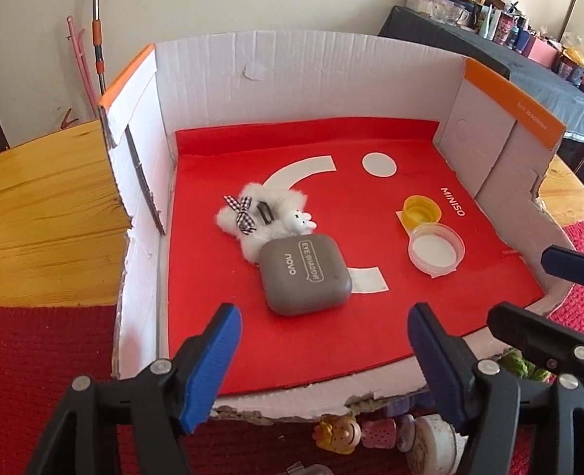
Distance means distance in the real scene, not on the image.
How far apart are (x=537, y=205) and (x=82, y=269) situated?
1.153 ft

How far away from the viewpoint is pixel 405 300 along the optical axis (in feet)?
0.576

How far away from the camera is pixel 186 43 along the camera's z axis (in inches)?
7.03

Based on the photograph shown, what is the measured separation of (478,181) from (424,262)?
0.396ft

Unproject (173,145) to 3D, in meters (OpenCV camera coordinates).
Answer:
(-0.105, -0.078, 0.238)

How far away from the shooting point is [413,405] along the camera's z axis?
126 millimetres

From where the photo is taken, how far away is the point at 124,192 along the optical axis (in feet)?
0.459

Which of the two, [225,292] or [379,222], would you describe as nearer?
[225,292]

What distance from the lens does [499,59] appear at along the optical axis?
0.566m

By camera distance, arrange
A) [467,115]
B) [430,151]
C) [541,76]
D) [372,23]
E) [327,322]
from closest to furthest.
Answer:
1. [327,322]
2. [467,115]
3. [430,151]
4. [541,76]
5. [372,23]

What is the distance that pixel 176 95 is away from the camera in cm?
20.7

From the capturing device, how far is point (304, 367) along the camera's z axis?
14.7cm

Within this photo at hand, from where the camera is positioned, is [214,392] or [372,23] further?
[372,23]

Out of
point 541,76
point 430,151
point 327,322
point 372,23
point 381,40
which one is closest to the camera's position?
point 327,322

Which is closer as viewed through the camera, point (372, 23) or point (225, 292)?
point (225, 292)

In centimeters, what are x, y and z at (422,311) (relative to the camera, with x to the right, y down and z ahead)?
(4.6, 2.7, 9.9)

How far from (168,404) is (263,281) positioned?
0.103 meters

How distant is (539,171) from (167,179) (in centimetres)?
29.3

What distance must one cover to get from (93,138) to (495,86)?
0.421m

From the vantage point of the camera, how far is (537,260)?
0.175 metres

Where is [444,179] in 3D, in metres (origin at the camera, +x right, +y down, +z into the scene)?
(0.142, -0.054, 0.253)

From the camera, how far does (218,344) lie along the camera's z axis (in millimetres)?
95

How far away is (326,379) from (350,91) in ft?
0.740
